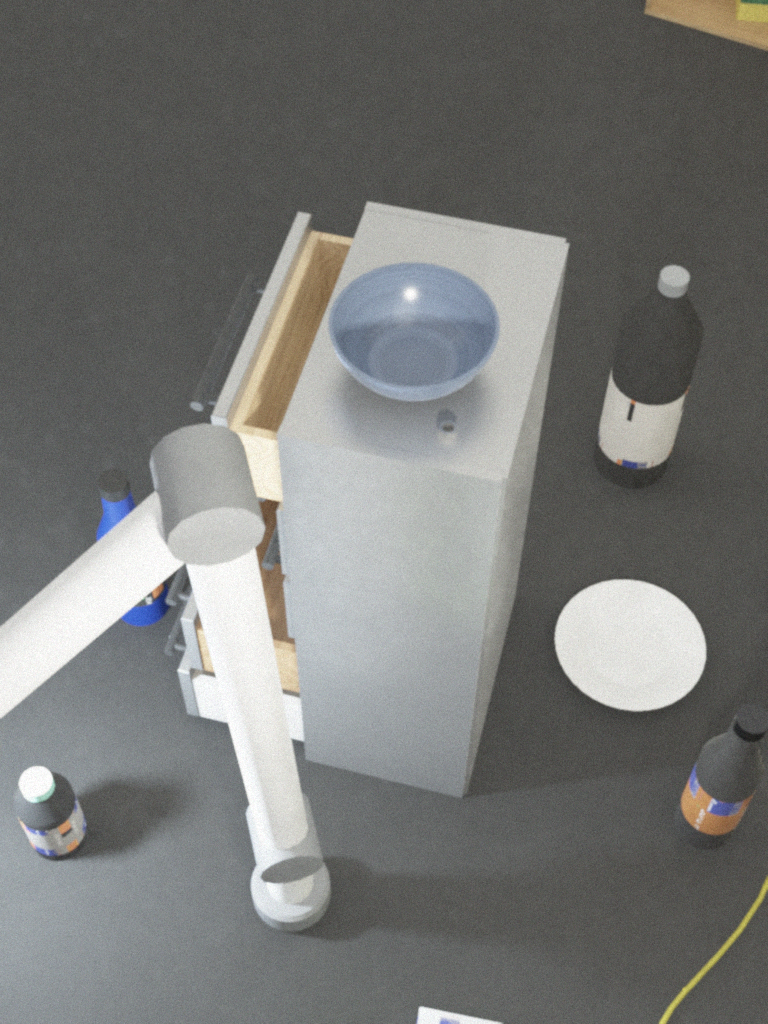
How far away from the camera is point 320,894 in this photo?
1.38 meters

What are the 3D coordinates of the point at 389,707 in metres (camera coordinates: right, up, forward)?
(0.005, -0.184, 1.350)

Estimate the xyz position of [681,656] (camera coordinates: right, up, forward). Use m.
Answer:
(0.324, -0.157, 1.558)

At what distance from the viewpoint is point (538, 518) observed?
1.67m

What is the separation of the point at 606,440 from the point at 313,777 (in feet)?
1.71

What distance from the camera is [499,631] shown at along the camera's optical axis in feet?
4.66

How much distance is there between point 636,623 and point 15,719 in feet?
2.24

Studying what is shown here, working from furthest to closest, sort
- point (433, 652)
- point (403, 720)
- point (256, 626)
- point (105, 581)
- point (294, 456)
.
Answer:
point (403, 720) > point (433, 652) > point (294, 456) > point (256, 626) > point (105, 581)

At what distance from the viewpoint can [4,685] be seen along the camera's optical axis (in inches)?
35.19

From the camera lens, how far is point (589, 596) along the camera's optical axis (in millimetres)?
1596

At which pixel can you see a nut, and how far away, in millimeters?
[448, 426], 1049 millimeters

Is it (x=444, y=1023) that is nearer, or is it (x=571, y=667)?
(x=444, y=1023)

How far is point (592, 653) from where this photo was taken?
5.137ft

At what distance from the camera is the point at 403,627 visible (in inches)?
48.17

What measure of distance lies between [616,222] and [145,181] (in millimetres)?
656

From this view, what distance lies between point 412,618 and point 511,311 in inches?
10.74

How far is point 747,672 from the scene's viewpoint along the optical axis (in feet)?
5.11
